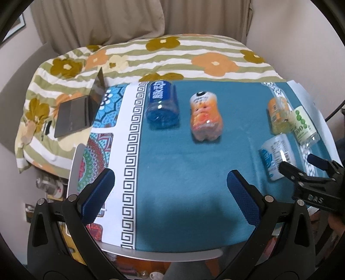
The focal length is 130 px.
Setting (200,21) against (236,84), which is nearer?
(236,84)

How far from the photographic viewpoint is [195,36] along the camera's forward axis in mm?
905

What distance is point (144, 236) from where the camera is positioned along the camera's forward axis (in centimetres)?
16.7

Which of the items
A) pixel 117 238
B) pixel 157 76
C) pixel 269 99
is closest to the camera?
pixel 117 238

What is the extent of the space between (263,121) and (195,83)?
0.206 meters

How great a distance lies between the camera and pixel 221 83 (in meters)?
0.341

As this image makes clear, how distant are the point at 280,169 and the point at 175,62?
2.482 ft

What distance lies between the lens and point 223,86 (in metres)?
0.335

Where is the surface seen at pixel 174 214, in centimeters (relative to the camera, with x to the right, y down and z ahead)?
(0.5, 13.6, 18.7)

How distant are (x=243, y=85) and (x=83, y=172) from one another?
0.468m

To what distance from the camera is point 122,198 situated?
20.4cm

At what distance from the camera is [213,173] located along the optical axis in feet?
0.722

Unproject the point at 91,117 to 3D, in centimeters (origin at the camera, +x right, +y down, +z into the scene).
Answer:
(-39.2, -7.2, 56.3)

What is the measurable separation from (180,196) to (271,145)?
0.184 meters

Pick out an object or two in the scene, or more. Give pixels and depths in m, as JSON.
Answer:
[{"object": "laptop", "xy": [79, 112], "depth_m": 0.576}]

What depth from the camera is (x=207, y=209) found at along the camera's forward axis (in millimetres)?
187

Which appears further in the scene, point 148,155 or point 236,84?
point 236,84

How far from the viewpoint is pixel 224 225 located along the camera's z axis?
0.551 ft
